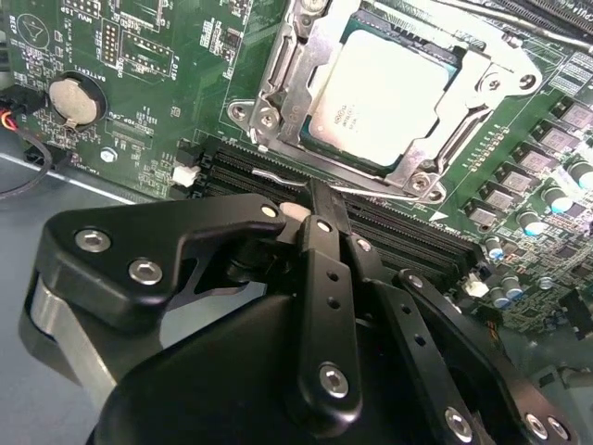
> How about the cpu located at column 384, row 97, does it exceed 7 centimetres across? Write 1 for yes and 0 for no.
0
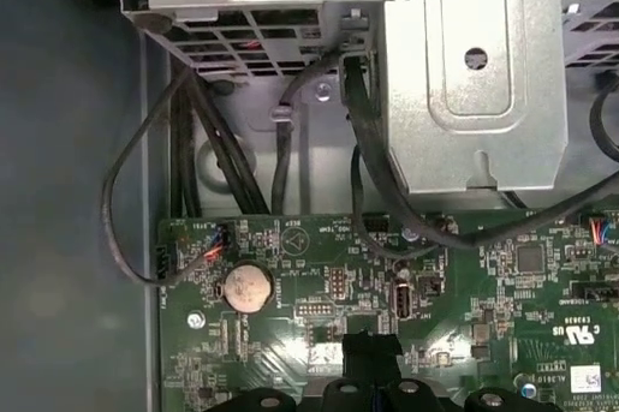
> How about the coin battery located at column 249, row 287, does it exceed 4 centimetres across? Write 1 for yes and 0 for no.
0
